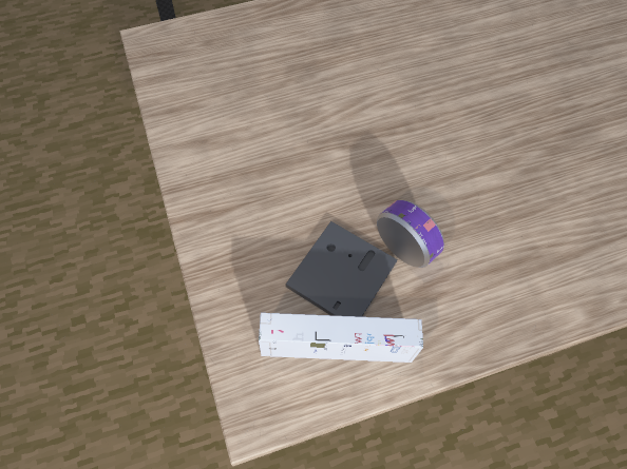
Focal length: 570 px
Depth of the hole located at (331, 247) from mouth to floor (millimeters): 7
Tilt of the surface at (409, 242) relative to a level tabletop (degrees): 90
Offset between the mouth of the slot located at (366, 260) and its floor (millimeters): 6
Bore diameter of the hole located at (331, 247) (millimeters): 11
